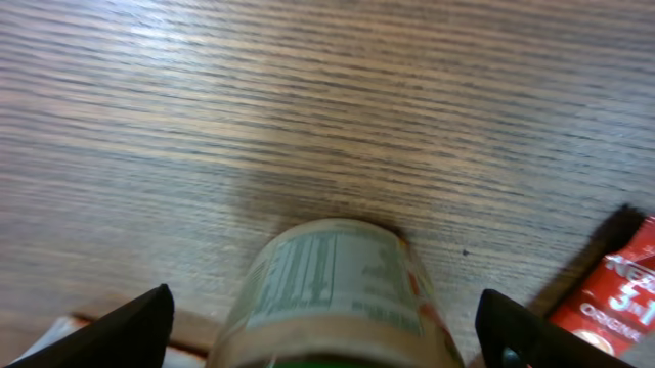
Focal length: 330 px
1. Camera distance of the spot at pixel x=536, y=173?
109 mm
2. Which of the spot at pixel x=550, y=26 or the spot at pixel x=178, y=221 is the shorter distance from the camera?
the spot at pixel x=550, y=26
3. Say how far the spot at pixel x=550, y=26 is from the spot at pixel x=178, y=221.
137 mm
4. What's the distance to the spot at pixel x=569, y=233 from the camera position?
116 mm
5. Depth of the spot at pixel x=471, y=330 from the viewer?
132 mm
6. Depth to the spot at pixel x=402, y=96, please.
105 mm
